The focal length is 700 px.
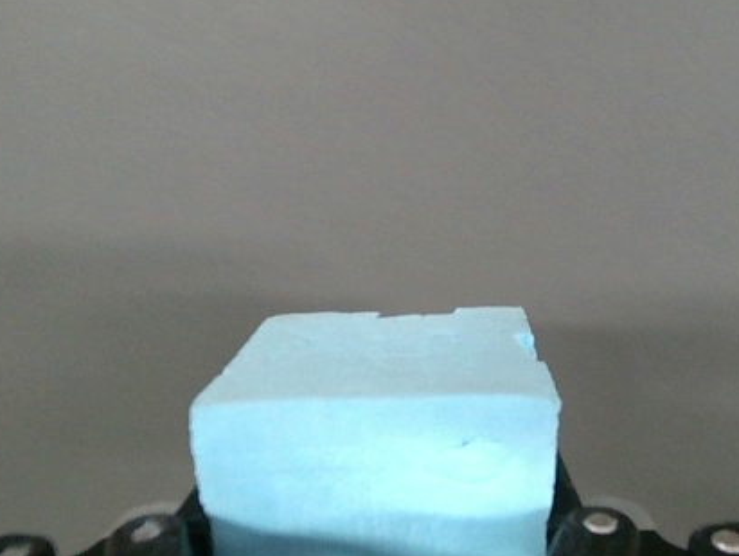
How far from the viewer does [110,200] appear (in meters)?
0.307

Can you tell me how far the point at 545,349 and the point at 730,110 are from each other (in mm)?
120

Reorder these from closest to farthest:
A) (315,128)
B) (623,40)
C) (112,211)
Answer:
(623,40) → (315,128) → (112,211)

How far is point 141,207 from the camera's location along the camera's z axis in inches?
12.00

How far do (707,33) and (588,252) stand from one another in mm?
96

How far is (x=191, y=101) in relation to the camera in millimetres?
290

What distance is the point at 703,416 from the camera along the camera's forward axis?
0.918 feet

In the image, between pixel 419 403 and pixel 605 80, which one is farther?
pixel 605 80

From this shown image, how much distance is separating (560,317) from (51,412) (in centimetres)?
23.2

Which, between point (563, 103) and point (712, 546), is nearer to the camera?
point (712, 546)

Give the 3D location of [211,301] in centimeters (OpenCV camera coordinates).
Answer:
(-6.7, 0.9, 30.8)

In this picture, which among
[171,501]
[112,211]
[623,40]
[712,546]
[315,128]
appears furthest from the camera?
[171,501]

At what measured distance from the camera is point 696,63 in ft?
0.821

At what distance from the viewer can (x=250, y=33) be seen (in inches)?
11.01

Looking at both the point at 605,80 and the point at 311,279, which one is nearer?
the point at 605,80

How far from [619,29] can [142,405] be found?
0.845 ft

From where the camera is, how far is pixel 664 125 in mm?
258

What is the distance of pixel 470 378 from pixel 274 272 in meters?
0.189

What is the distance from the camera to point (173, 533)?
11.9 centimetres

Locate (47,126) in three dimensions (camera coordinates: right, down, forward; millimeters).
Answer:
(-136, -64, 305)

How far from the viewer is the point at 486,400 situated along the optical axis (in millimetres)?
114

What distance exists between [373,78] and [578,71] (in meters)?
0.081

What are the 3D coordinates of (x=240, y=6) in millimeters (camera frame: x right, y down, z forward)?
(-52, -109, 278)
